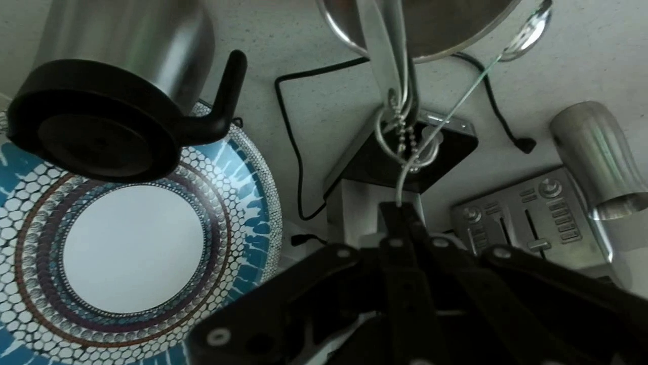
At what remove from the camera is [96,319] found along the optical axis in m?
0.465

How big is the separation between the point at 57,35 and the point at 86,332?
0.348m

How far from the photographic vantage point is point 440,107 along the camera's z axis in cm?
55.5

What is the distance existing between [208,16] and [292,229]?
0.530 m

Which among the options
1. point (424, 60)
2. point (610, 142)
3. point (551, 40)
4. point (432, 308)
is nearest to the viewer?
point (432, 308)

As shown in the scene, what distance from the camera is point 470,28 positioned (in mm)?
329

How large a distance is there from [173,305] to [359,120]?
382 mm

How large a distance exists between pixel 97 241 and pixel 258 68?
0.296 m

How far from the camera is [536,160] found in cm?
67.9

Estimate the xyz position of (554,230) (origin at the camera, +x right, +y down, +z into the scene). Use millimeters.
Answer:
(405, 84, 663)

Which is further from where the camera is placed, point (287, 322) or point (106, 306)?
point (106, 306)

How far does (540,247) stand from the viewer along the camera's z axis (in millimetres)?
671

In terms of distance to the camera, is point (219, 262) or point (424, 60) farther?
point (219, 262)

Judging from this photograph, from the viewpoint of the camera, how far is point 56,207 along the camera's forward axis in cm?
43.3

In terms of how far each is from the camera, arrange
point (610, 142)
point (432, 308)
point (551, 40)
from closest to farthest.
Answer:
point (432, 308), point (551, 40), point (610, 142)

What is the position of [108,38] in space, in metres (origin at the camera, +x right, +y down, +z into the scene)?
(-0.183, -0.121, 0.311)

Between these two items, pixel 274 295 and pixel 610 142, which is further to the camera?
pixel 610 142

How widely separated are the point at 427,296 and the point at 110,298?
0.502 meters

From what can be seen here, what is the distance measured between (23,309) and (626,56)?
0.796m

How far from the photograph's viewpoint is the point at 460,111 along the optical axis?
1.850 feet

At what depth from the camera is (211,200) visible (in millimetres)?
552

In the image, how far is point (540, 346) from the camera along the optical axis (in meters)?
0.074

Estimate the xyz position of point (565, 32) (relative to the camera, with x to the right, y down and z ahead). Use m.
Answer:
(0.288, -0.183, 0.449)
